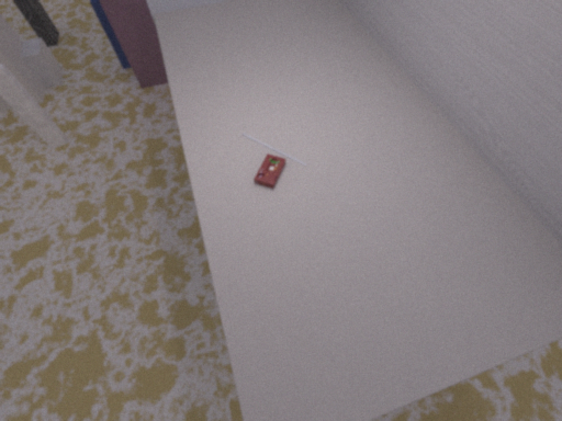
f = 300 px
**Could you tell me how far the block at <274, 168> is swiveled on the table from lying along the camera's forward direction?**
23 deg.

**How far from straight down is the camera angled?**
31 deg.

